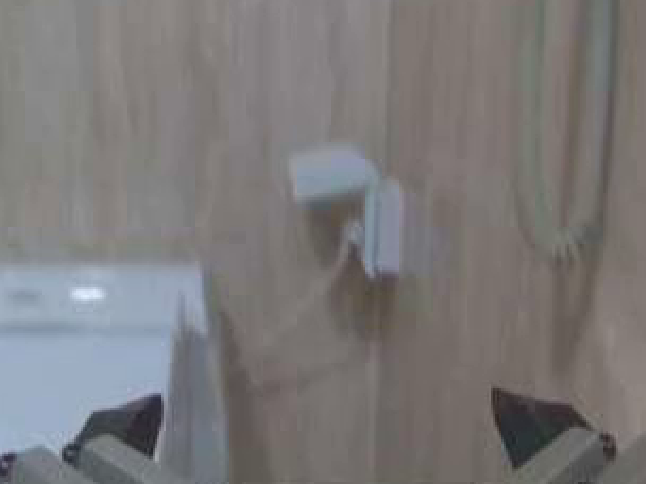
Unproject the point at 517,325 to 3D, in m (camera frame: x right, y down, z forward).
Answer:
(0.153, 0.049, 0.553)

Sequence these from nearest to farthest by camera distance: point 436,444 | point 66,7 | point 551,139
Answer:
point 551,139
point 436,444
point 66,7

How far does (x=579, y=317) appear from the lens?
1.482 ft

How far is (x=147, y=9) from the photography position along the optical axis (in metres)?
0.996

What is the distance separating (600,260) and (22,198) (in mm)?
862

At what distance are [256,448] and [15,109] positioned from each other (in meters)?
0.535

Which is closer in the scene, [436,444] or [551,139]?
[551,139]

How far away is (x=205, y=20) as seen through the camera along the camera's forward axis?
3.306ft

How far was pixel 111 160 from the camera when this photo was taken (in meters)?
1.025

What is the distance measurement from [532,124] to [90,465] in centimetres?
33.3

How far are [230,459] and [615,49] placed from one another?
84.3 centimetres

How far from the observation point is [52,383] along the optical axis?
27.66 inches

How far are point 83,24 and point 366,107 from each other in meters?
0.429

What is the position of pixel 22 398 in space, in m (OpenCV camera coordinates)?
(-0.301, 0.117, 0.685)

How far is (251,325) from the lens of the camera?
1.083 metres

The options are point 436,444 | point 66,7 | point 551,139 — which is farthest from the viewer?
point 66,7

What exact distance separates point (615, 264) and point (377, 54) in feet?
2.237

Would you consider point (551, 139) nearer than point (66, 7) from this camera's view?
Yes

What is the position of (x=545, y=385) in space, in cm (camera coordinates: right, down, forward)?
(16.0, 7.7, 50.5)

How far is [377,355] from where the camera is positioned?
110.8 centimetres

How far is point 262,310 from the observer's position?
3.549ft

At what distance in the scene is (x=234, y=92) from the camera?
3.376 feet

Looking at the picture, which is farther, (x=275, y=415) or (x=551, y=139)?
(x=275, y=415)
